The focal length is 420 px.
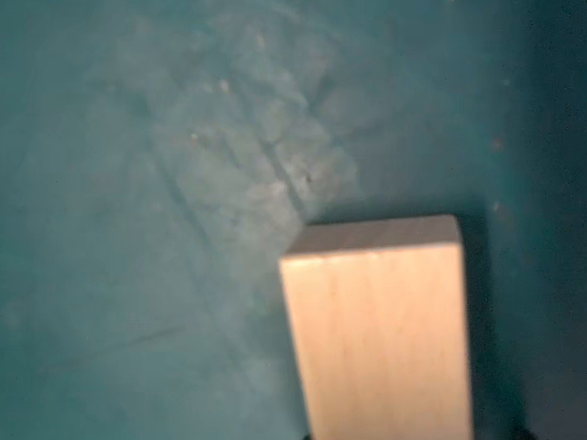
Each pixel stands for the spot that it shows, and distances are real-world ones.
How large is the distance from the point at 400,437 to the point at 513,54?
0.064 meters

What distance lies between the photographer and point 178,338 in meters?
0.097

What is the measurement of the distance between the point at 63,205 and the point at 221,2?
4.8 centimetres

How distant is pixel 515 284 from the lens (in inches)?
2.89

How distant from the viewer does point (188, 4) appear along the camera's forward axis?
7.6 cm

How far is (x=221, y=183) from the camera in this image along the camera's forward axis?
0.084 m

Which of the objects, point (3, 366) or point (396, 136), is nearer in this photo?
point (396, 136)

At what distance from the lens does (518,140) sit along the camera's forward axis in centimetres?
6.7

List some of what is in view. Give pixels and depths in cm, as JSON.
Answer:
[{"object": "loose tan block", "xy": [381, 340], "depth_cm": 6.5}]

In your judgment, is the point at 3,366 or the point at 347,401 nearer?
the point at 347,401

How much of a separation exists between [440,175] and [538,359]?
0.138ft

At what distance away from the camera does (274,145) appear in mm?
79

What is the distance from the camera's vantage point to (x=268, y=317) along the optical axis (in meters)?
0.090

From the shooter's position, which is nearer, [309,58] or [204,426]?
[309,58]

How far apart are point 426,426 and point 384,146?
46 mm

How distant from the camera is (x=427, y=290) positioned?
0.061 metres

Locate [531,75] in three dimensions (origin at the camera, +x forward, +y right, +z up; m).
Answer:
(0.063, 0.040, 0.023)

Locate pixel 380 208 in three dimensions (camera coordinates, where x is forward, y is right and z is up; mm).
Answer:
(76, 16, 2)
